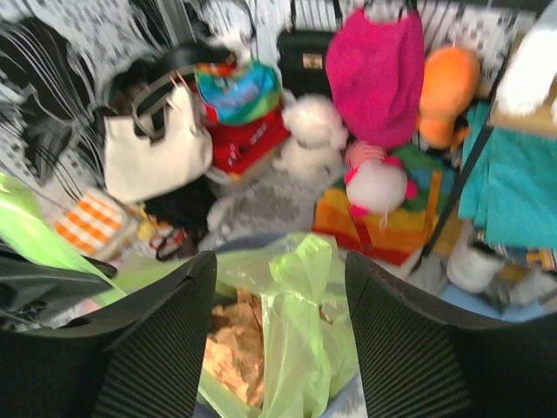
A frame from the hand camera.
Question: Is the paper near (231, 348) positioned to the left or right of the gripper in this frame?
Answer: Left.

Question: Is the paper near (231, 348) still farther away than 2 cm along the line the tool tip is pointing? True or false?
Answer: True.

